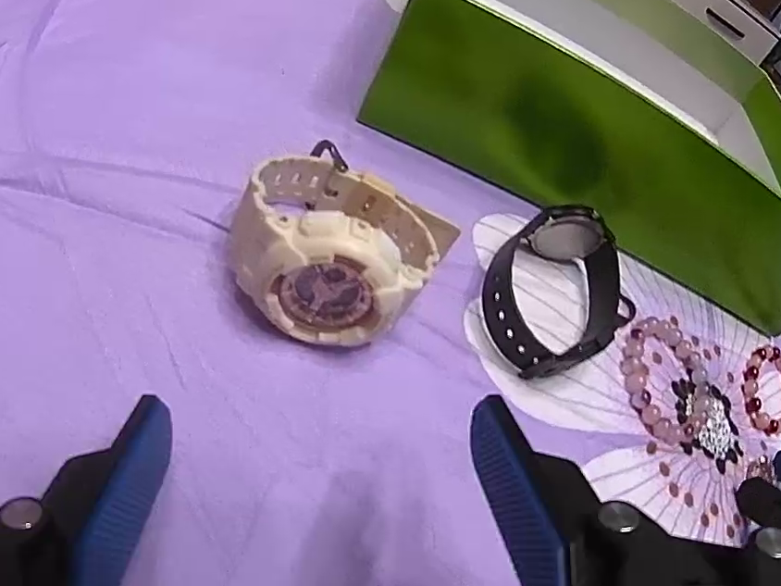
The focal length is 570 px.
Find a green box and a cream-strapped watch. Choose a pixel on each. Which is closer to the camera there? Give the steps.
Green box: pixel (537, 64), depth ~ 19.2 cm
Cream-strapped watch: pixel (330, 268), depth ~ 15.0 cm
Compare the depths: 15.0 < 19.2
Answer: cream-strapped watch
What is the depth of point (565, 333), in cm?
20.7
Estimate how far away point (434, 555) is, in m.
0.144
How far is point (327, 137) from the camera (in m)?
0.228
